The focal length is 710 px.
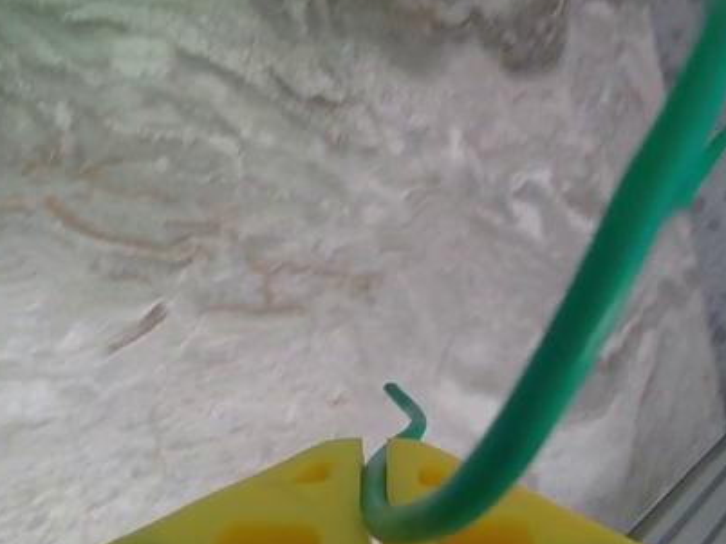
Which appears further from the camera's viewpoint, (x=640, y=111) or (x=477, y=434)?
(x=640, y=111)

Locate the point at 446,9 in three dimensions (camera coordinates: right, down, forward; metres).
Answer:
(0.044, -0.137, 0.361)

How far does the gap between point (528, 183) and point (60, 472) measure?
0.28 metres

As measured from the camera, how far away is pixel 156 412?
0.768 ft

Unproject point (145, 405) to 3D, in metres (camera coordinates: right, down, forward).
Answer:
(-0.070, 0.043, 0.232)

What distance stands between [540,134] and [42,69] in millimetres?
287

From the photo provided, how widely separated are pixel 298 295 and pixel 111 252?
78 millimetres

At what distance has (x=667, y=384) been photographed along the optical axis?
0.50 meters

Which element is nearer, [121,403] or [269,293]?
[121,403]

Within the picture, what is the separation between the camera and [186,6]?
25.2 centimetres

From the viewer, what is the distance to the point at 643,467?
0.46 m

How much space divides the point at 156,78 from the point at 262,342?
10.2 cm

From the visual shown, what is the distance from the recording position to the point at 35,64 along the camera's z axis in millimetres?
213

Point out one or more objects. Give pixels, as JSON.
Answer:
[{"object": "green cable", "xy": [625, 253]}]

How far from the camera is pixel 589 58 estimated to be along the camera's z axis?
0.47 metres

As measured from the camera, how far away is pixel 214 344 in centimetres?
25.1

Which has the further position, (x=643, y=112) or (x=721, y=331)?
(x=721, y=331)

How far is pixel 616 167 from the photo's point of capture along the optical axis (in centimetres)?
48.0
